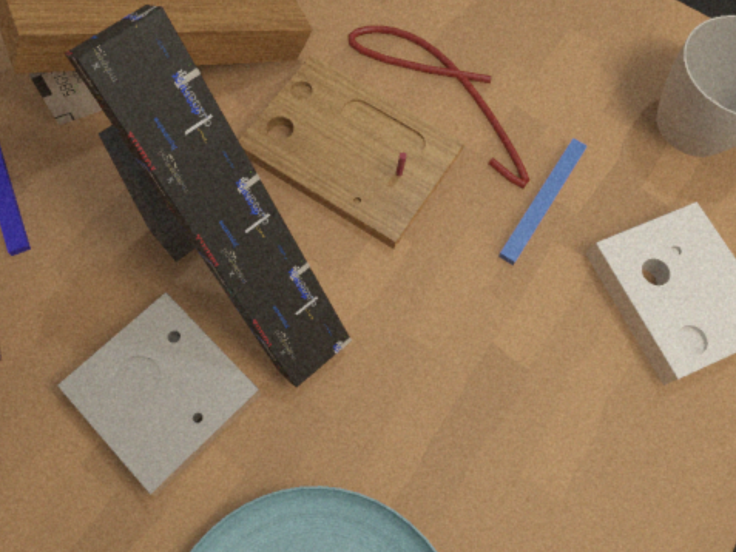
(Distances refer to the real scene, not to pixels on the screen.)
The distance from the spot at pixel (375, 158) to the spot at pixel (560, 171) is 15.2cm.
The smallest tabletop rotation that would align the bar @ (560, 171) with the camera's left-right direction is 57 deg.
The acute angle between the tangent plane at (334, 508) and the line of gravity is 67 deg.
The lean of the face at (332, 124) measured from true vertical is 89 deg.
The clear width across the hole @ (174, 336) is 0.9cm.
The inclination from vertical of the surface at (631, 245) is 90 deg.
